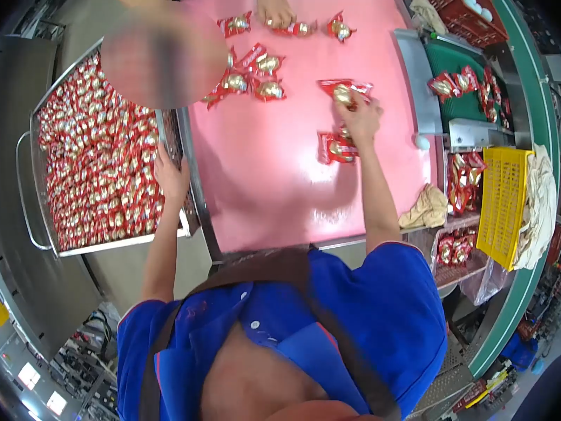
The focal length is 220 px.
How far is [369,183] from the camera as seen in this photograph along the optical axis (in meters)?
0.443

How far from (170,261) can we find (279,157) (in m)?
0.387

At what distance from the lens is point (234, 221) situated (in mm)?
639

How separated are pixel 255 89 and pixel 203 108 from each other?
0.523 feet

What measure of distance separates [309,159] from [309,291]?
1.395 ft

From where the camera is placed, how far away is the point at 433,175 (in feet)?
1.942

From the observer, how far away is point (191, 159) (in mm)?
585

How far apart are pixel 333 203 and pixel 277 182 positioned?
17.3cm

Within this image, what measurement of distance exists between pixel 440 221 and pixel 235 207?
690mm

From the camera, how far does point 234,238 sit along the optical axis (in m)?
0.657

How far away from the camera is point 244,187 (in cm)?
60.2

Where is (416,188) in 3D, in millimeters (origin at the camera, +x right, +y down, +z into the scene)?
(446, -75, 605)

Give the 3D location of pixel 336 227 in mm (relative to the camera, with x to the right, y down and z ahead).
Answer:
(170, 53, 644)

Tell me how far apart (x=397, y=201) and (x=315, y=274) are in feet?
1.639

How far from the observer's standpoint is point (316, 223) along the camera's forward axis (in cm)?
63.3

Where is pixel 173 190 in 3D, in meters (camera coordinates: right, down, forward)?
(-0.257, -0.050, 0.472)

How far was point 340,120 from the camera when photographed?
1.719 feet

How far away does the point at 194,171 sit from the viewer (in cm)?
59.9
